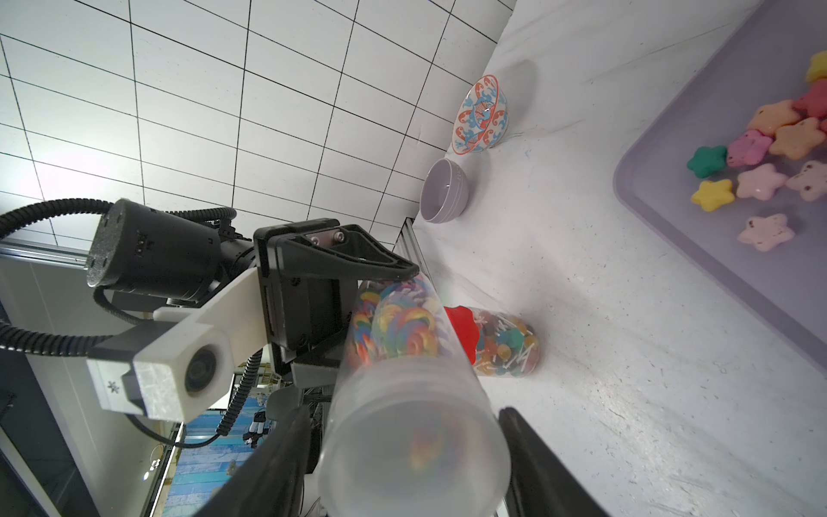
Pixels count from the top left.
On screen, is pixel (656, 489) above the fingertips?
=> no
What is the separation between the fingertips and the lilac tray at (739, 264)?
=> about 10.9 inches
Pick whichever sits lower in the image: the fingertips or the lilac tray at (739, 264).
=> the fingertips
